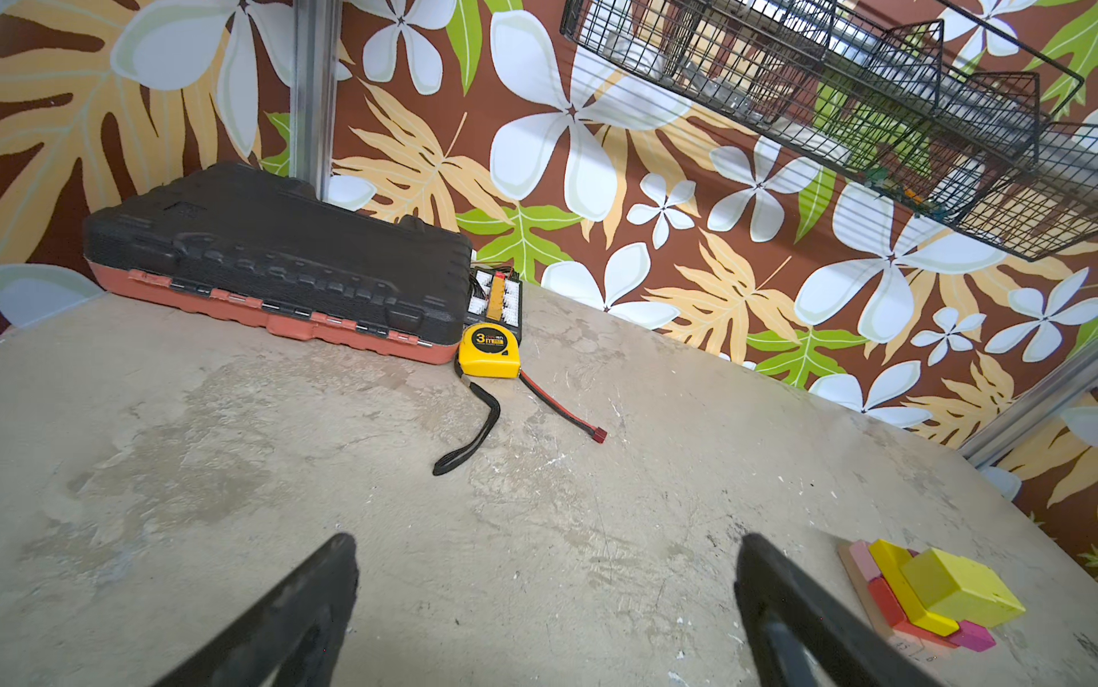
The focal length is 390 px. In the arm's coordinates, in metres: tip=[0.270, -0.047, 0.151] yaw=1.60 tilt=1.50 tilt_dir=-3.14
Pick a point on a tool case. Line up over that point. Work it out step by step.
Tool case: pixel (226, 244)
Where the gripper would land: below the image
Error right in the image ≈ -0.223 m
Error up in the image ≈ 0.232 m
Image right, in the arm's axes = (cos(yaw), sin(yaw)) = (cos(1.60), sin(1.60)) = (-0.029, 1.000)
Image up, in the arm's axes = (-sin(yaw), cos(yaw)) = (-1.000, -0.029)
Move = error right × image right + error up × image up = -0.223 × (-0.029, 1.000) + 0.232 × (-1.000, -0.029) = (-0.226, -0.230) m
Target = tip + move = (0.270, -0.047) + (-0.226, -0.230) = (0.044, -0.277) m
Length of the move = √((-0.226)² + (-0.230)²) = 0.322 m
Lined up before the move (within 0.02 m)? 0.322 ≥ 0.02, so no
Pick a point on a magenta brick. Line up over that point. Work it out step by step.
Magenta brick: pixel (974, 638)
Where the gripper would land: below the image
Error right in the image ≈ 0.375 m
Error up in the image ≈ 0.078 m
Image right, in the arm's axes = (cos(yaw), sin(yaw)) = (cos(1.60), sin(1.60)) = (-0.029, 1.000)
Image up, in the arm's axes = (-sin(yaw), cos(yaw)) = (-1.000, -0.029)
Move = error right × image right + error up × image up = 0.375 × (-0.029, 1.000) + 0.078 × (-1.000, -0.029) = (-0.089, 0.373) m
Target = tip + move = (0.270, -0.047) + (-0.089, 0.373) = (0.181, 0.326) m
Length of the move = √((-0.089)² + 0.373²) = 0.383 m
Lined up before the move (within 0.02 m)? 0.383 ≥ 0.02, so no
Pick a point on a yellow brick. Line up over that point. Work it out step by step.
Yellow brick: pixel (958, 588)
Where the gripper would land: below the image
Error right in the image ≈ 0.333 m
Error up in the image ≈ 0.087 m
Image right, in the arm's axes = (cos(yaw), sin(yaw)) = (cos(1.60), sin(1.60)) = (-0.029, 1.000)
Image up, in the arm's axes = (-sin(yaw), cos(yaw)) = (-1.000, -0.029)
Move = error right × image right + error up × image up = 0.333 × (-0.029, 1.000) + 0.087 × (-1.000, -0.029) = (-0.097, 0.330) m
Target = tip + move = (0.270, -0.047) + (-0.097, 0.330) = (0.173, 0.283) m
Length of the move = √((-0.097)² + 0.330²) = 0.344 m
Lined up before the move (within 0.02 m)? 0.344 ≥ 0.02, so no
